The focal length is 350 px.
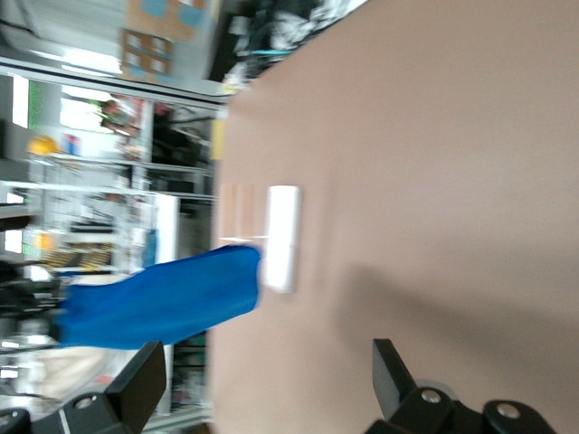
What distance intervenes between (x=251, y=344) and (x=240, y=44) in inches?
30.32

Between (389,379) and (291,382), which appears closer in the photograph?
(389,379)

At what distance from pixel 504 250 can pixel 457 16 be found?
29.8cm

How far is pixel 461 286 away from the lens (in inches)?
16.51

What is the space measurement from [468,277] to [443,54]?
288 mm

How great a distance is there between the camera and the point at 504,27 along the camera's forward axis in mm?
386

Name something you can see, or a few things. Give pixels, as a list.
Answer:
- towel [164,299]

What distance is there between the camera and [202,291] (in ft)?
1.543

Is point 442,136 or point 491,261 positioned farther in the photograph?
point 442,136

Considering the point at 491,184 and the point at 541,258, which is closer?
the point at 541,258

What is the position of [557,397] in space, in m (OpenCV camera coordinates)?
(0.250, 0.168, 0.327)

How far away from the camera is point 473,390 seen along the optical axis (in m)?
0.400

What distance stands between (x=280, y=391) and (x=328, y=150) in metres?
0.562

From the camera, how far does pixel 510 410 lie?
0.093 m

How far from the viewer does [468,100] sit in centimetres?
42.0

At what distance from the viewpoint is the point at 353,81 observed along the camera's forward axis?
622 millimetres

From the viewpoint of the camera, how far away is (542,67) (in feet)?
1.148

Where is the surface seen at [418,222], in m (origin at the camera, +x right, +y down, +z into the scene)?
(0.174, 0.006, 0.481)
